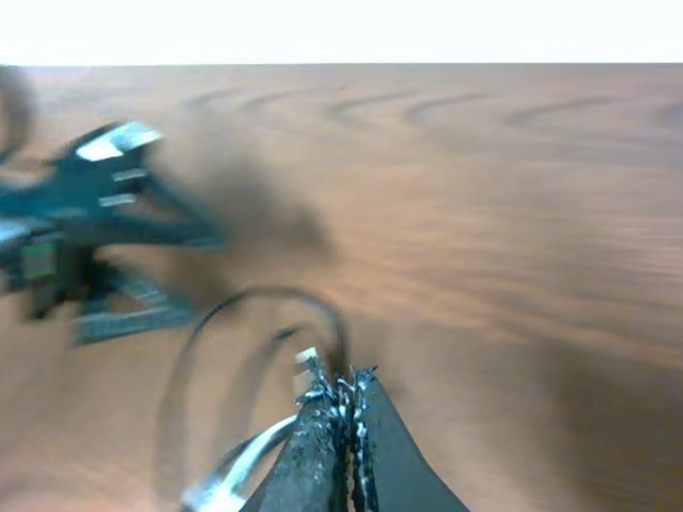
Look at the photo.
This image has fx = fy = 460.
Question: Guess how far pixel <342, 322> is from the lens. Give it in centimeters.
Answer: Roughly 37 cm.

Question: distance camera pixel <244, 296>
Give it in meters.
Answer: 0.40 m, roughly.

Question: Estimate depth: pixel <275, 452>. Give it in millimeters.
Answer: Roughly 318 mm.

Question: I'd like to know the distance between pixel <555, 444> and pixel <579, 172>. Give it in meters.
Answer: I'd say 0.24 m.

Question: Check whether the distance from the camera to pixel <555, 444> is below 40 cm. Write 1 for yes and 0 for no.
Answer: 1

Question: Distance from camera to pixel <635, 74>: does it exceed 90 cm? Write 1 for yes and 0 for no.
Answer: 0

